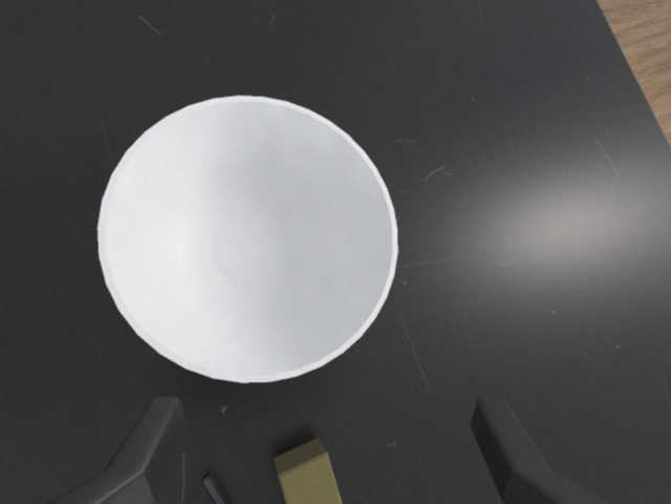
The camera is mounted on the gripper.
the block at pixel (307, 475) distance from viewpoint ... 184 mm
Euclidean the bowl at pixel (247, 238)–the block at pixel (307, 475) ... 142 mm
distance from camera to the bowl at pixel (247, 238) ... 216 mm
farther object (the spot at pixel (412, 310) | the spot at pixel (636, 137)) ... The spot at pixel (636, 137)
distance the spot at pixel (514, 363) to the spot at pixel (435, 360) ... 71 mm
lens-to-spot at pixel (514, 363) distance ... 264 mm
